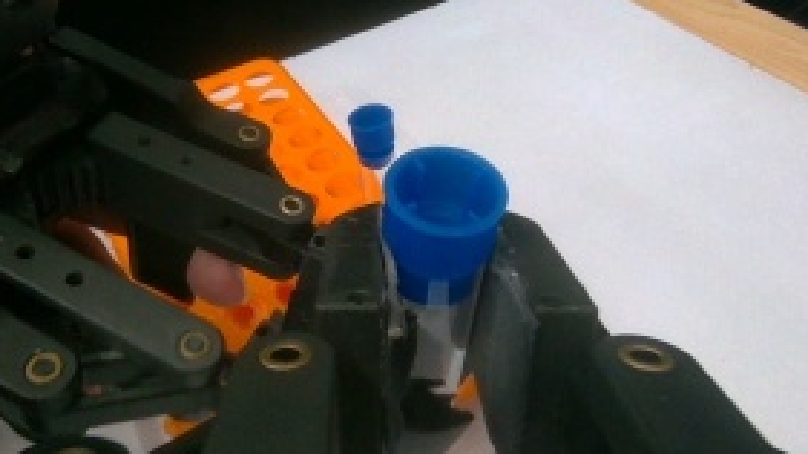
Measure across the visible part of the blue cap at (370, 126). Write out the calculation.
Real span ~ 2.2 cm
Opposite edges: (370, 104), (370, 165)
Apparent span = 165 - 104 = 61 px
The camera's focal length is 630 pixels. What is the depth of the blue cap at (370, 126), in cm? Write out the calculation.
Depth = focal length * real span / apparent span = 630 * 2.2 / 61 = 22.7 cm
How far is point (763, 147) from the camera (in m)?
0.357
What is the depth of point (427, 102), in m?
0.422
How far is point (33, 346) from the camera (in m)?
0.106
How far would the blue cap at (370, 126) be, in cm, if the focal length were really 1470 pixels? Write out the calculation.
Depth = focal length * real span / apparent span = 1470 * 2.2 / 61 = 53.0 cm
